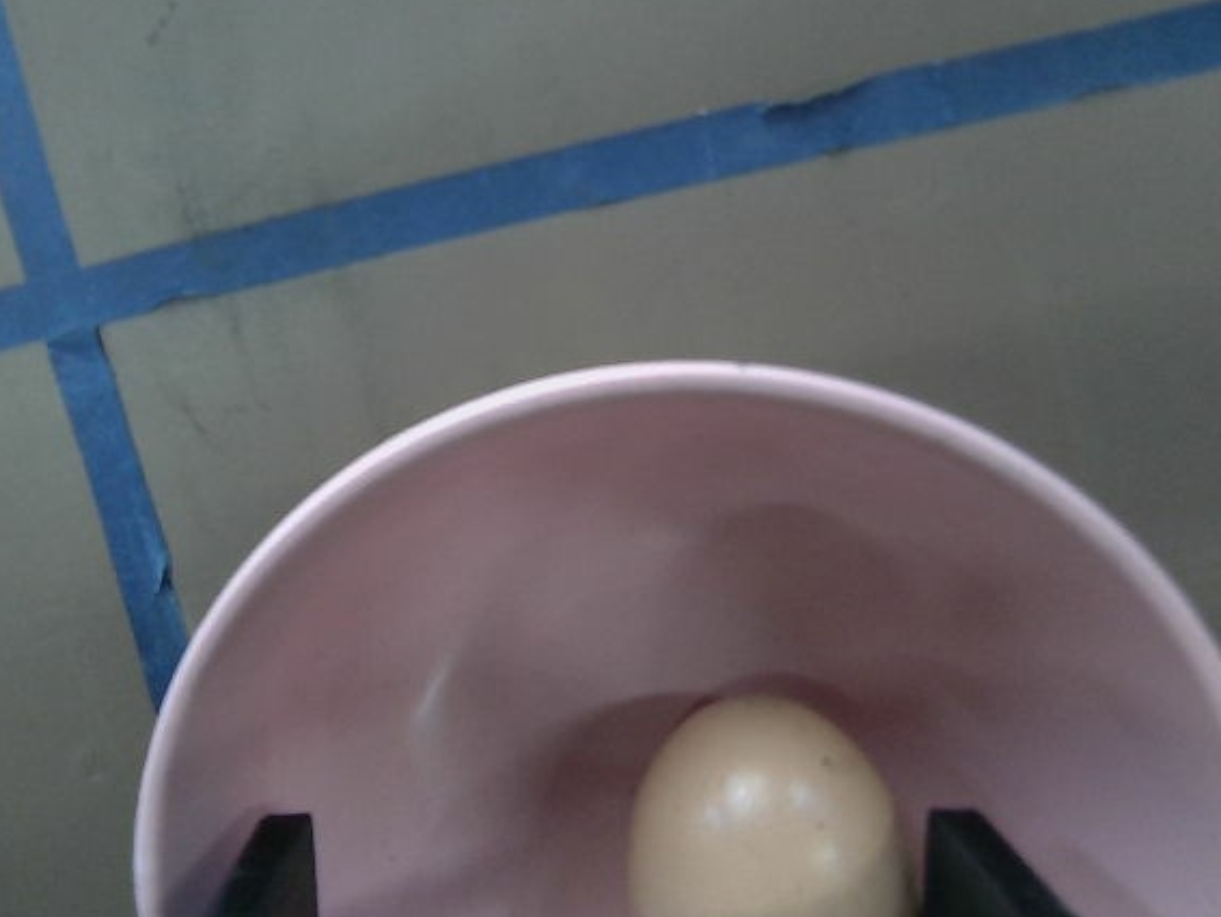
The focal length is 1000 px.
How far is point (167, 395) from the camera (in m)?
0.172
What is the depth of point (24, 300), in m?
0.172
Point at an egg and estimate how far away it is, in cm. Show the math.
Pixel: (769, 866)
Opposite edges: (630, 842), (900, 842)
Apparent size = 900 − 630 = 270 px
True size ≈ 3.8 cm
Distance = focal length × true size / apparent size = 1000 × 3.8 / 270 = 14.1 cm
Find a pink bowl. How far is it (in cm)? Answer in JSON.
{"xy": [451, 661], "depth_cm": 16.5}
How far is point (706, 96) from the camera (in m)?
0.155
